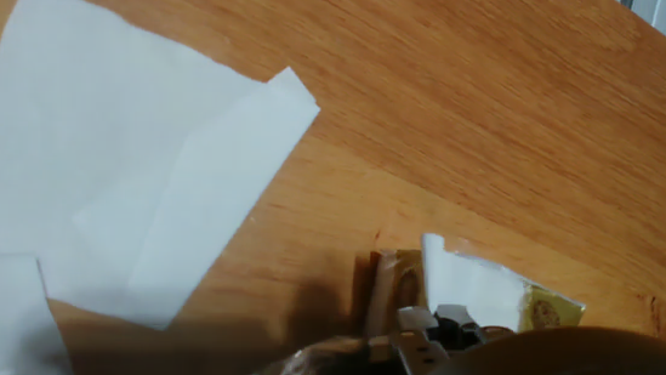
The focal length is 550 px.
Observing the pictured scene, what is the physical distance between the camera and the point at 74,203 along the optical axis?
22.2 cm

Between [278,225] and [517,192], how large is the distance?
0.141m

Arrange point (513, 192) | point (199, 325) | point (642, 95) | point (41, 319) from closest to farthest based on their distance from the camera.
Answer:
point (41, 319)
point (199, 325)
point (513, 192)
point (642, 95)

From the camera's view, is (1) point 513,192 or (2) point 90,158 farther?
(1) point 513,192

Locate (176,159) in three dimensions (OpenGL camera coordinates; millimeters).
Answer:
(-68, 12, -238)

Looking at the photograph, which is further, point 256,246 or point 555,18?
point 555,18

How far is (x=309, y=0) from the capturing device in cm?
26.8

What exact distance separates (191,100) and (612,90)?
256 mm

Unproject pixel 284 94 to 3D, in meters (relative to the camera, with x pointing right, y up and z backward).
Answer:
(-0.023, 0.044, -0.259)

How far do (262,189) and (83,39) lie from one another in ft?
0.316

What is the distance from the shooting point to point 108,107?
22.9 centimetres

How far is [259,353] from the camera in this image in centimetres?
24.6

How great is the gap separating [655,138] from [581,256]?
0.099 meters

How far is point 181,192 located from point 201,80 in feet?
0.165

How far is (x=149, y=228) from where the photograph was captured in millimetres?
232

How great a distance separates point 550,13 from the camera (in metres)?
0.327

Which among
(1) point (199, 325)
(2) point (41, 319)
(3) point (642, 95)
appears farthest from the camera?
(3) point (642, 95)

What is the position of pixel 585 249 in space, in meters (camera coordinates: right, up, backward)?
(0.149, -0.037, -0.325)

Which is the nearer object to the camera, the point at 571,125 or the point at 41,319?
the point at 41,319

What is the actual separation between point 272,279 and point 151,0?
0.133 metres

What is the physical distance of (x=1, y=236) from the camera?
21.1 centimetres

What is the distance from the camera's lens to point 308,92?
10.39 inches

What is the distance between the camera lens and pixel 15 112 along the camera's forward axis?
21.6 cm
